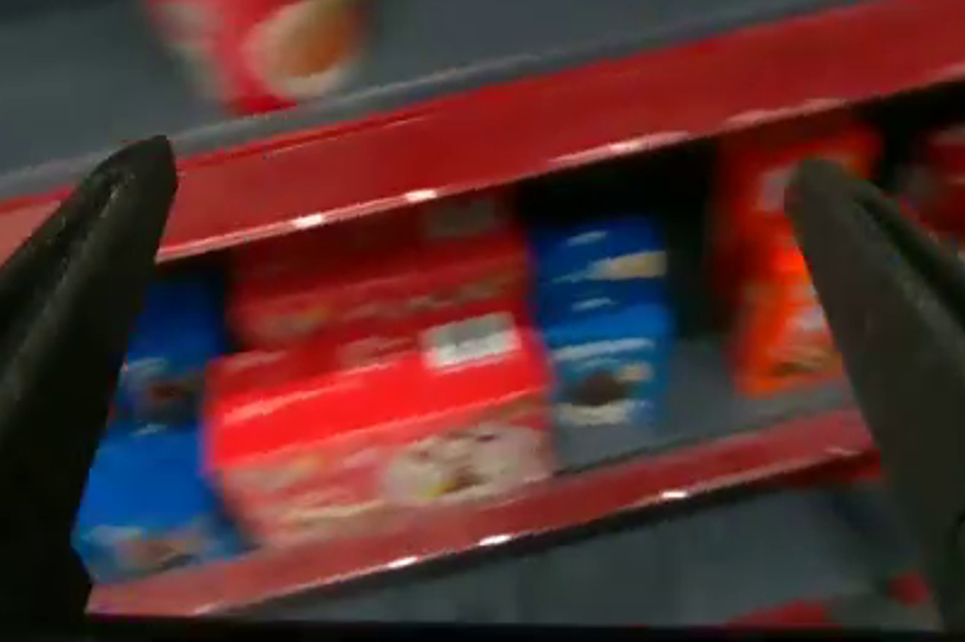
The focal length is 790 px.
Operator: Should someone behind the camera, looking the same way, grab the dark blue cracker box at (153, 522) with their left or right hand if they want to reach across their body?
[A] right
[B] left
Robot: A
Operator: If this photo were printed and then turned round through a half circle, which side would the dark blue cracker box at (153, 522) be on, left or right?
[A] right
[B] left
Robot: A
